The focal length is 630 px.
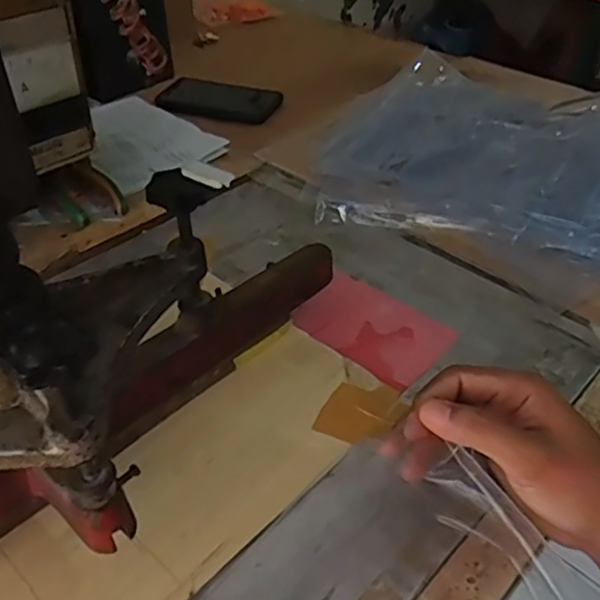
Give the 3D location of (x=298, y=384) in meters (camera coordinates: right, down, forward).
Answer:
(-0.001, 0.061, 0.454)

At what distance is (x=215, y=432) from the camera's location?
426 mm

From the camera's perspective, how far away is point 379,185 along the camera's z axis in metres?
0.634

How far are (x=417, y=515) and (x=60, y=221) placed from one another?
1.441ft

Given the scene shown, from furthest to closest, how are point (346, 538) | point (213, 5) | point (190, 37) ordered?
point (213, 5) → point (190, 37) → point (346, 538)

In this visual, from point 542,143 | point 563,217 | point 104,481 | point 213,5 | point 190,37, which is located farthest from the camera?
point 213,5

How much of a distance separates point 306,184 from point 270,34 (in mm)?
444

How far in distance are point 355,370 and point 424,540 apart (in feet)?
0.447

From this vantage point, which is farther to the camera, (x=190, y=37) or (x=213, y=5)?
(x=213, y=5)

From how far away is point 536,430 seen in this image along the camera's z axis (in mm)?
338

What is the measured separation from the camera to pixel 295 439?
41.9 centimetres

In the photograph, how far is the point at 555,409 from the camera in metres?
0.347

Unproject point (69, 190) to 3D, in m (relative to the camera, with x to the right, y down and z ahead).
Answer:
(-0.248, -0.117, 0.670)

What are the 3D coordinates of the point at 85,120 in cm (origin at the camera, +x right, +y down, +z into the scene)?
(-19.3, -16.1, 56.4)

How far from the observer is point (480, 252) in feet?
1.857

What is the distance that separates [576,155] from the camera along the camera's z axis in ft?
2.123

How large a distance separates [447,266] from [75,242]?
1.142ft

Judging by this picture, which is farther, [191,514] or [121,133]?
[121,133]

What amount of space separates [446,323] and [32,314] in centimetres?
33.8

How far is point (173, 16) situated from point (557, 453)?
0.941 m

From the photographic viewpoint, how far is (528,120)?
0.739 metres

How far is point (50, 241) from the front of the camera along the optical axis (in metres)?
0.588

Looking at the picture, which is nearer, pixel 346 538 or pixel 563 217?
pixel 346 538
